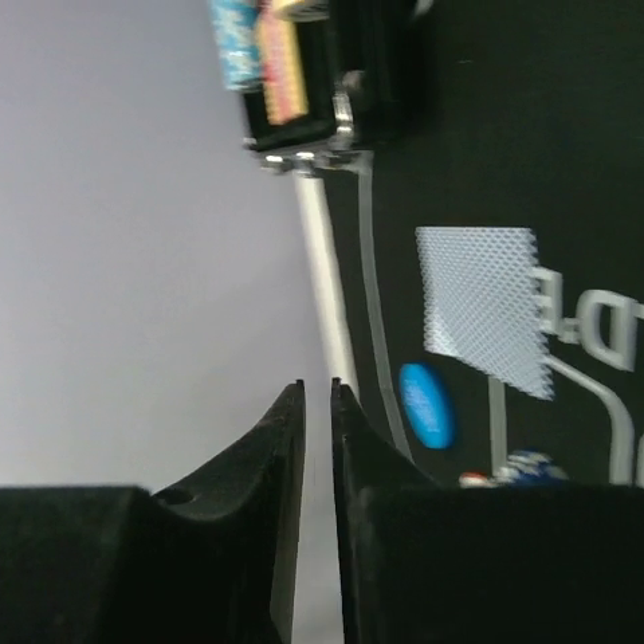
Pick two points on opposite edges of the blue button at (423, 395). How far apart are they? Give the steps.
True size ≈ 5.0 cm
Endpoints: (413, 363), (441, 449)
Apparent size = √((441 − 413)² + (449 − 363)²) = 90 px
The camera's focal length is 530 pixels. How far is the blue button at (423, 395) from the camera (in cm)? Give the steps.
Depth = focal length × true size / apparent size = 530 × 5.0 / 90 = 29.4 cm
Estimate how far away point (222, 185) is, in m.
0.53
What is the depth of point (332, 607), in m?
0.77
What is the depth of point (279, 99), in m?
0.34
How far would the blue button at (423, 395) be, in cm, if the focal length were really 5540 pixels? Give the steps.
Depth = focal length × true size / apparent size = 5540 × 5.0 / 90 = 307.8 cm
